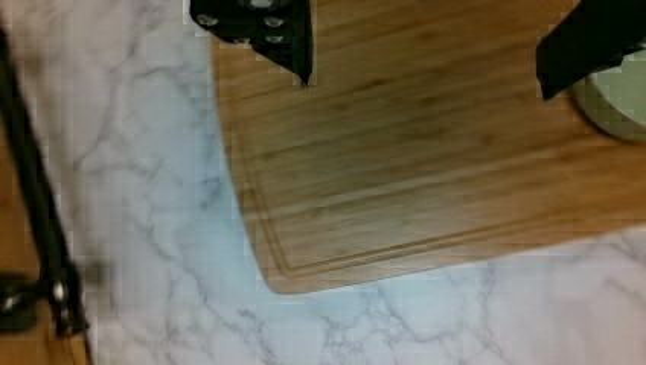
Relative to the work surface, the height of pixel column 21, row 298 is 9.1 centimetres.
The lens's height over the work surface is 42.0 centimetres.
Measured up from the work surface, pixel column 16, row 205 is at 5.0 centimetres.
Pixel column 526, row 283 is 0.0 centimetres above the work surface.
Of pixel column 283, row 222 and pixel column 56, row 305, pixel column 56, row 305 is higher.
